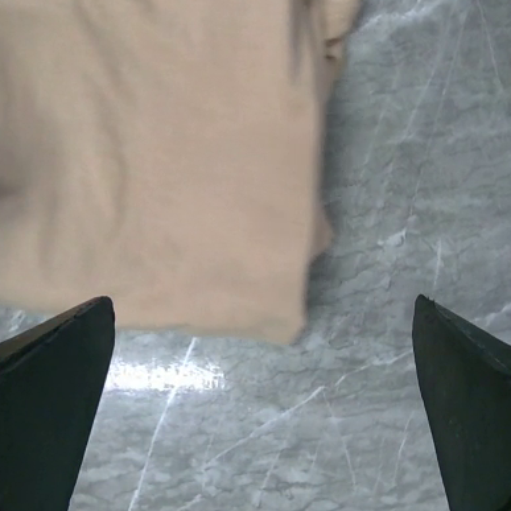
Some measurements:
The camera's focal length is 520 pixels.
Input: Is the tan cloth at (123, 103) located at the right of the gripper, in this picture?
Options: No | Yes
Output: No
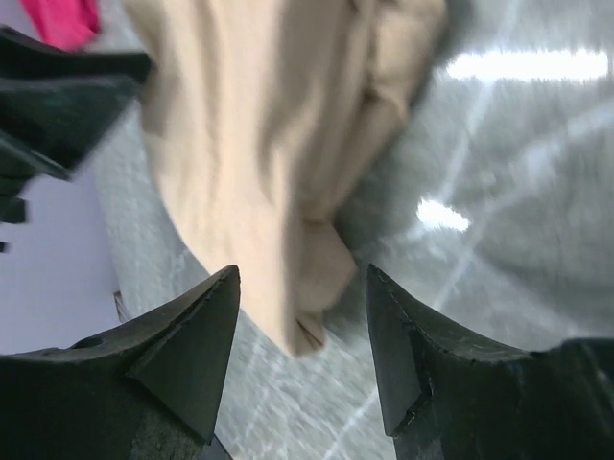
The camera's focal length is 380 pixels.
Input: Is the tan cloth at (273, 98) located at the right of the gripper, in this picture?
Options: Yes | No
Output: No
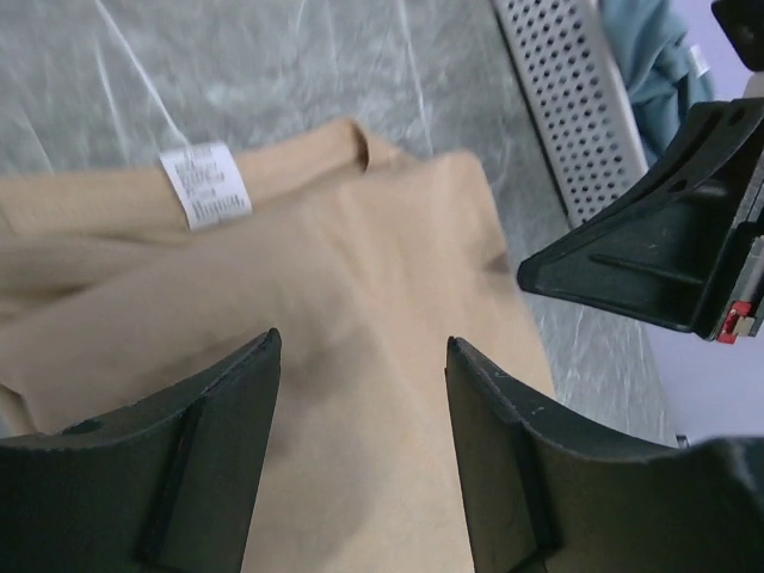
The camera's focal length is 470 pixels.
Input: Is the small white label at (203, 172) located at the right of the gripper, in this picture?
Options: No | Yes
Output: No
